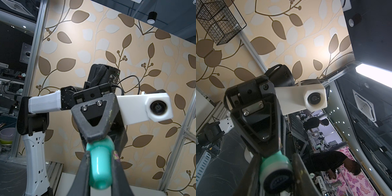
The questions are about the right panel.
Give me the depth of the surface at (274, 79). Approx. 255 millimeters
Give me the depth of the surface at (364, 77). Approx. 652 millimeters
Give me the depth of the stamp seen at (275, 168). Approx. 80 millimeters
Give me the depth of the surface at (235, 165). Approx. 600 millimeters
